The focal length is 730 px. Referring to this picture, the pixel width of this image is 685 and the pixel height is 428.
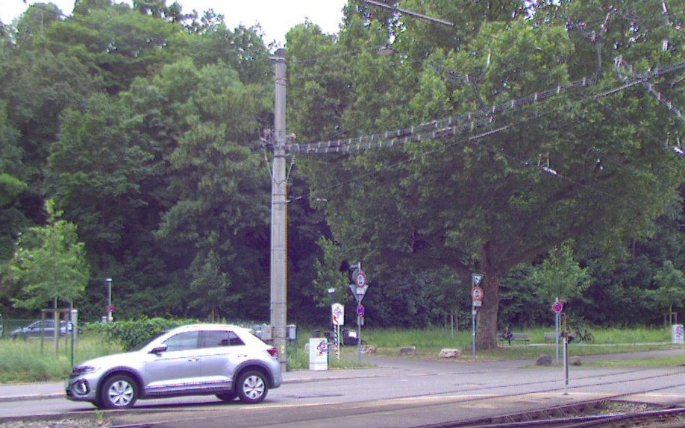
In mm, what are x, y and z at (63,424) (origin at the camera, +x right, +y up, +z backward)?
(-4167, -3010, -10621)

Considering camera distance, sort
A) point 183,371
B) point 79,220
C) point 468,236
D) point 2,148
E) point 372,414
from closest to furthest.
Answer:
point 372,414 < point 183,371 < point 468,236 < point 79,220 < point 2,148

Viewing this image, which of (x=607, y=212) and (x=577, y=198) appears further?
(x=577, y=198)

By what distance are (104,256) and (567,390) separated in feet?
145

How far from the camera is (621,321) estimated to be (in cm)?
5859

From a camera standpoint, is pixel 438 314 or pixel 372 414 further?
pixel 438 314

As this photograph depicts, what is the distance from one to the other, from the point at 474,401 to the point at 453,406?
47.0 inches

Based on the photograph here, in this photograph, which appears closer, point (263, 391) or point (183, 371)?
point (183, 371)

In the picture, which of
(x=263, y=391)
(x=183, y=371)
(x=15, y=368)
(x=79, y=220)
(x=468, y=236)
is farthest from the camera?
(x=79, y=220)

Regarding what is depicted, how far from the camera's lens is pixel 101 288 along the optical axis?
52.4 meters

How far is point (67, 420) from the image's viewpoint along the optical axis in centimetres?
1117

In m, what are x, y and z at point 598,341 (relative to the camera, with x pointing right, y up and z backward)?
(14.12, -6.80, -40.26)

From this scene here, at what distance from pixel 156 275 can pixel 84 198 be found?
290 inches

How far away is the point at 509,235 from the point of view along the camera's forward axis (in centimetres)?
3654

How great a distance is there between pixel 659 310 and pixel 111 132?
45.9 m

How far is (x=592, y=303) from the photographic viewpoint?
62.9 m

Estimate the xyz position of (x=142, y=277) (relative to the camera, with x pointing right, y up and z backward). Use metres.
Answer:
(-15.07, -4.61, -54.85)

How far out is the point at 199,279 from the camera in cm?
4886

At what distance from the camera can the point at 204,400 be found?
45.9 feet

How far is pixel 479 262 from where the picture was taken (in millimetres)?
37434

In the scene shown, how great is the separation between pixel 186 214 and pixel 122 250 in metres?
8.07

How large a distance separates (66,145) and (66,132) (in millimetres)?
1426

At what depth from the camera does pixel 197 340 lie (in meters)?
14.0
